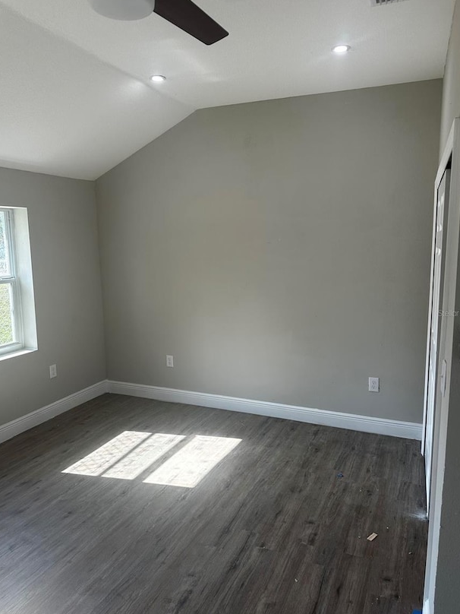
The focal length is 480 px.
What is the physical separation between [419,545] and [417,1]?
2590 mm

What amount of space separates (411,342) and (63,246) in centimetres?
303

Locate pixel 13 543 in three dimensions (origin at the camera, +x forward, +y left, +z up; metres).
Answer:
(2.50, 1.14, -1.24)

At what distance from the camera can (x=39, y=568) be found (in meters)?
2.31

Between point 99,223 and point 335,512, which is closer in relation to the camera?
point 335,512

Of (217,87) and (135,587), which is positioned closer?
(135,587)

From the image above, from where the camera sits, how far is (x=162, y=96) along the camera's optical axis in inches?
141

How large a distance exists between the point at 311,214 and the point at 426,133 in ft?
3.20

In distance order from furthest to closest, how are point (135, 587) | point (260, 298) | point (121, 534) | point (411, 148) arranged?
point (260, 298)
point (411, 148)
point (121, 534)
point (135, 587)

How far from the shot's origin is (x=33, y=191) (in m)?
3.91

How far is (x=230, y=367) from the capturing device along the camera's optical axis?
13.9 ft

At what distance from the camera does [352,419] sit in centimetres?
383

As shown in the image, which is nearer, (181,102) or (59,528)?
(59,528)

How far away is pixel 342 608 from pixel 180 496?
3.93ft

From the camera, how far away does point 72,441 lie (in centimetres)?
372

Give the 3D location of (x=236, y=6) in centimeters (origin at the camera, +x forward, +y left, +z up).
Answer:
(222, -3, 139)

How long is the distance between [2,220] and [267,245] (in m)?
2.14

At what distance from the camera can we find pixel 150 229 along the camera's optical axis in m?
4.40

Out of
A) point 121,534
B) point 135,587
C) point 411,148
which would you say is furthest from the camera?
point 411,148

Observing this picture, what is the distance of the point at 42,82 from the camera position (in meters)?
2.82

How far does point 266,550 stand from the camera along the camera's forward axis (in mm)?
2394

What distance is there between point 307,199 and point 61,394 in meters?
2.75

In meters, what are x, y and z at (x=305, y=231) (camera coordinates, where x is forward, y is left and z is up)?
(3.79, -0.60, 0.60)
